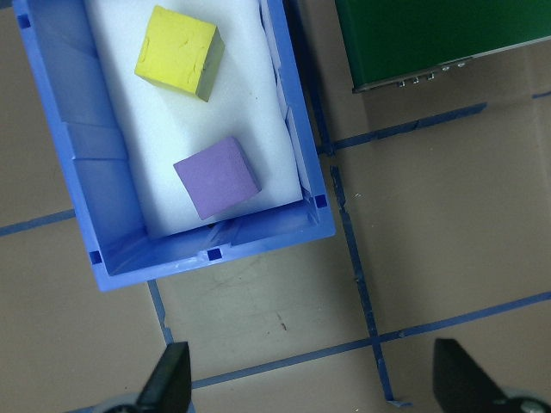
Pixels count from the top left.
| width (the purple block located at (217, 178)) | 6cm |
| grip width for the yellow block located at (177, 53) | 7cm |
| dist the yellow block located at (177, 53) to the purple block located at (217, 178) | 11cm |
